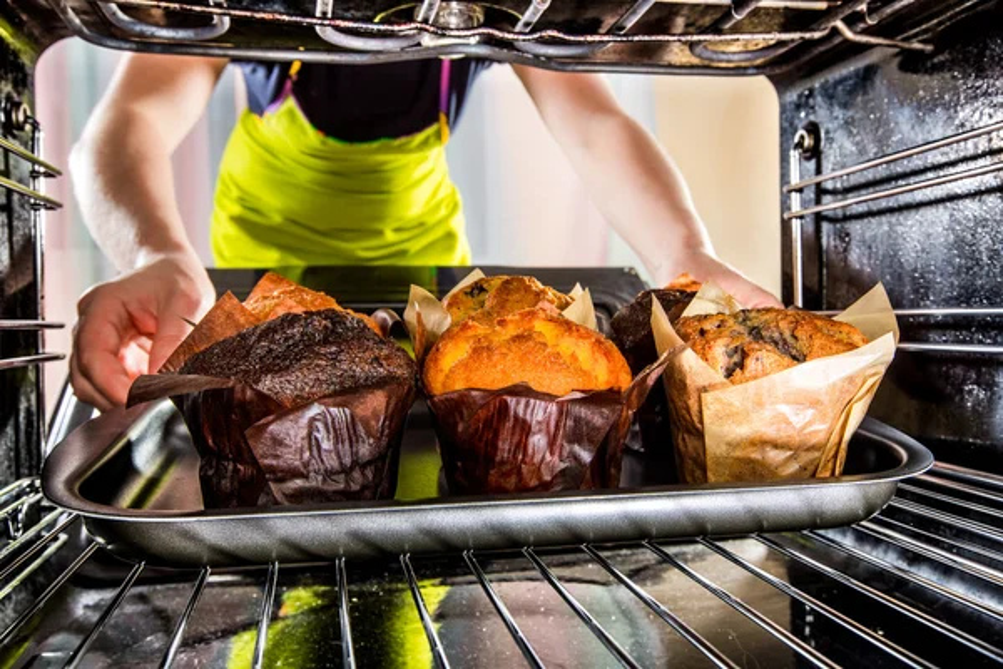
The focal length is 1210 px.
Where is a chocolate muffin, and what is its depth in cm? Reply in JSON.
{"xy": [306, 357], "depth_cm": 49.7}
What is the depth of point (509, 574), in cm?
56.3
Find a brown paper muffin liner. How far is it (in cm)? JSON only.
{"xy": [525, 422], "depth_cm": 49.2}
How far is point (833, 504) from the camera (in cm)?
44.8
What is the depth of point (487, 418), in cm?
49.6
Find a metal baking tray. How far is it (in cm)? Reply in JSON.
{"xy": [176, 522], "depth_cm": 41.4}
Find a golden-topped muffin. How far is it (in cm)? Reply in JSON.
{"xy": [524, 355], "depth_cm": 52.1}
